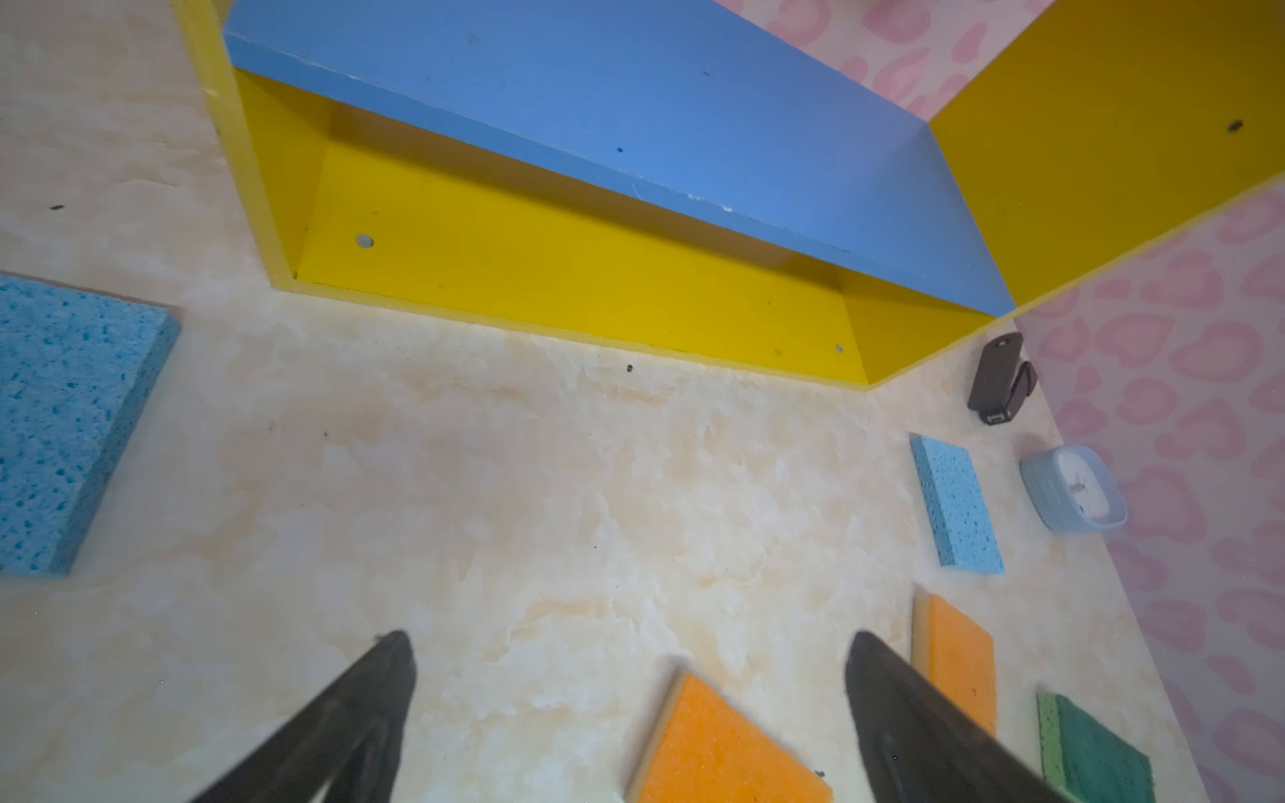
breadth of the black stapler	3.1 in.
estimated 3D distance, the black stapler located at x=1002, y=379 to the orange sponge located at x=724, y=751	21.2 in.
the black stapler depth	21.4 in.
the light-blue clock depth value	20.0 in.
